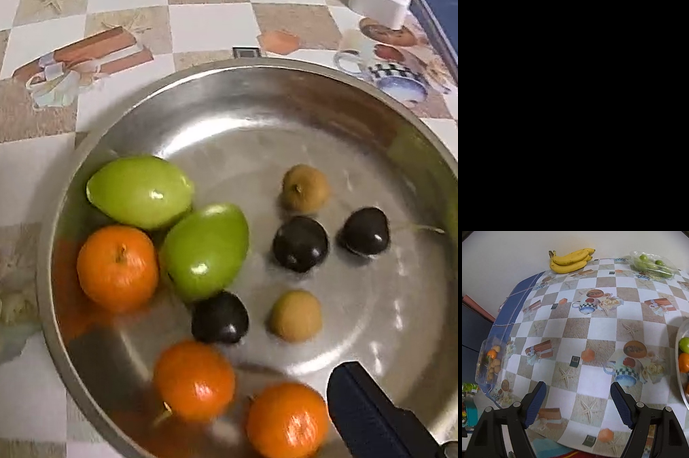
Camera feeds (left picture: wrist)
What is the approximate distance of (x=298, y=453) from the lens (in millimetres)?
162

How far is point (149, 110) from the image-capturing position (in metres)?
0.226

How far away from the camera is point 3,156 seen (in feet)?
0.789

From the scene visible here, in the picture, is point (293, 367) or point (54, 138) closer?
point (293, 367)

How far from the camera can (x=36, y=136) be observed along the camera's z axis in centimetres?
24.7

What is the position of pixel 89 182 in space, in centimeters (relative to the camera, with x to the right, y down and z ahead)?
(-7.0, -2.4, 20.2)

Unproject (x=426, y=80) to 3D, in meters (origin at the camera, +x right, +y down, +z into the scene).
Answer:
(0.158, -0.115, 0.285)

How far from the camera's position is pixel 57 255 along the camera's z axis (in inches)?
7.35

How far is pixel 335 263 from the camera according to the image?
0.223 meters

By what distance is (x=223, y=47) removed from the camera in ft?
0.926

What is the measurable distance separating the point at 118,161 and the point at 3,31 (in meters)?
0.204

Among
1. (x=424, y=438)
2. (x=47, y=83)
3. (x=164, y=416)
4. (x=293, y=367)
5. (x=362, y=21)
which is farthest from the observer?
(x=362, y=21)

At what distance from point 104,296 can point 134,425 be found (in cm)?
6.1

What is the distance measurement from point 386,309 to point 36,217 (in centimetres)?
20.5

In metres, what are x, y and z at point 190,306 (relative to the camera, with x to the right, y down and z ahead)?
(-0.019, 0.040, 0.209)

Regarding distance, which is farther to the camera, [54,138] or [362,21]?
[362,21]

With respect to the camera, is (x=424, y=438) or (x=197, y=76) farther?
(x=197, y=76)

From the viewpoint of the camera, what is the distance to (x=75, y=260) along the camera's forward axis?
0.195m

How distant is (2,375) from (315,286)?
0.174 meters

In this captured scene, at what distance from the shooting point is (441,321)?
0.206 m

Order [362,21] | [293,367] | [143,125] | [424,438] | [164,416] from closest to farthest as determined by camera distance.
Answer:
[424,438] < [164,416] < [293,367] < [143,125] < [362,21]

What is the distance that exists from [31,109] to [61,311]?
15.7 cm

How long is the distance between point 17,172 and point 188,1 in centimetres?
19.6
